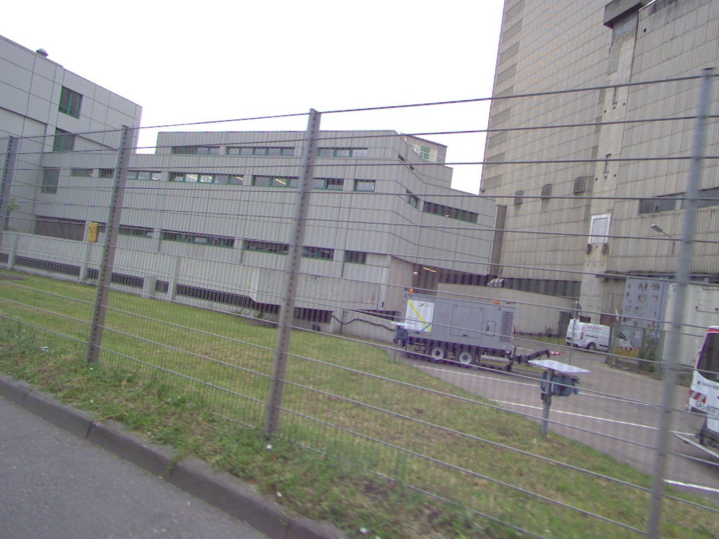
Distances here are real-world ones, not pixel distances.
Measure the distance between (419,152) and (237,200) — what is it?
28314 millimetres

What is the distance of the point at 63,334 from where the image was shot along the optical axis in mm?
8723

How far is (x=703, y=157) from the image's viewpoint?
208 centimetres

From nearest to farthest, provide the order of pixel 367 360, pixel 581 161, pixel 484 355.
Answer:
pixel 581 161, pixel 367 360, pixel 484 355

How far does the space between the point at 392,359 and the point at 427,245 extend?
15807mm

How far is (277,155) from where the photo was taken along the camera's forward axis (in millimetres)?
3600

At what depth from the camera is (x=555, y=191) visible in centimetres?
246

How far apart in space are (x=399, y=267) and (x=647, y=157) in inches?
981

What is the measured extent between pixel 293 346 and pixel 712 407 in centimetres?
948

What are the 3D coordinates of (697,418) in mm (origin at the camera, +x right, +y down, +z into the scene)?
(6065, 2579, 7537)

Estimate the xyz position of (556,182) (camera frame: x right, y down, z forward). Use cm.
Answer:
(110, -47, 241)

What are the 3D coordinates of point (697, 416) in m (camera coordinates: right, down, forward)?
(6.06, 2.54, 7.53)

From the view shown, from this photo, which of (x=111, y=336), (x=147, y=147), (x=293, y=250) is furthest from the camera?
(x=111, y=336)

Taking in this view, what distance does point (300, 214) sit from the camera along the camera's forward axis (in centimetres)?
343

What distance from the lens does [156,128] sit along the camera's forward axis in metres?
4.52

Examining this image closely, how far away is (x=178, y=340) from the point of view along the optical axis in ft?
35.8

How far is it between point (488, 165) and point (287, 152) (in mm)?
1608

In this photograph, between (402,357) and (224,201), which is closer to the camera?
(402,357)

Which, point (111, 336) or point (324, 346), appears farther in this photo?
point (324, 346)

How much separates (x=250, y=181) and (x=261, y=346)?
1972 cm

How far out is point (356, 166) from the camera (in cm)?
323

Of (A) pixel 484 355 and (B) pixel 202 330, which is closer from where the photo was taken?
(B) pixel 202 330

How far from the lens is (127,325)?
1209 centimetres
